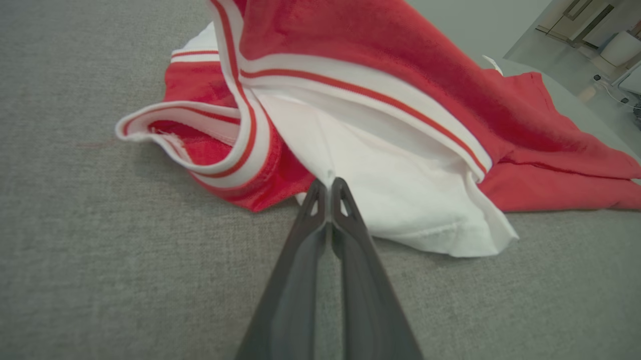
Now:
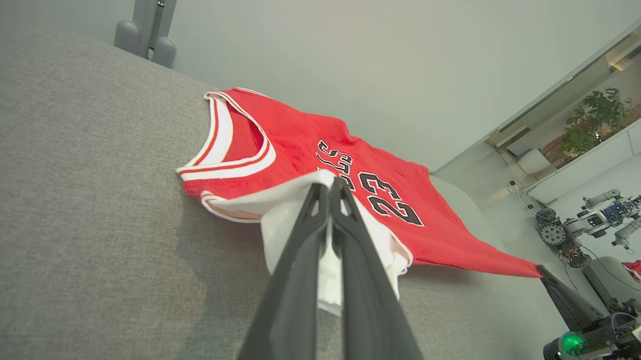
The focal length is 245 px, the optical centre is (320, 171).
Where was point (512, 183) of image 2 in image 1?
[597, 78]
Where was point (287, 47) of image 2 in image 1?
out of view
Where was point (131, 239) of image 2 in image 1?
[89, 94]
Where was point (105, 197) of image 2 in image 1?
[61, 63]
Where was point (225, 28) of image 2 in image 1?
out of view
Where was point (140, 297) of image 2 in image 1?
[100, 143]
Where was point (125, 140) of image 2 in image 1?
[86, 20]
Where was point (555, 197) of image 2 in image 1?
out of view
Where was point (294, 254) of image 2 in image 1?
on the gripper
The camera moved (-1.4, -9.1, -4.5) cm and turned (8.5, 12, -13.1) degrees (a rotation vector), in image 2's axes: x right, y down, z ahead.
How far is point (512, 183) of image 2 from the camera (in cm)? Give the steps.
Same point in image 1: (597, 78)
Lens distortion: too large to triangulate
Depth by eye ≈ 289.2 cm
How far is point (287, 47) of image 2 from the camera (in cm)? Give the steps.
Same point in image 1: out of view, so can't triangulate
Depth by eye ≈ 52.0 cm
